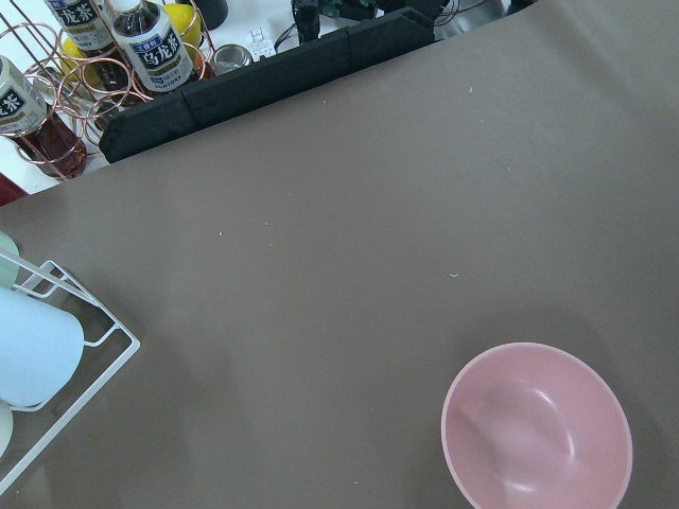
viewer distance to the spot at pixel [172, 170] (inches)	21
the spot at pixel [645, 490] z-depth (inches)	15
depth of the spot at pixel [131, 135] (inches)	20
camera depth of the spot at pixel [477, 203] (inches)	19
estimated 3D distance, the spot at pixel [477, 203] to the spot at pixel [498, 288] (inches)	4
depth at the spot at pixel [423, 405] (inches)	17
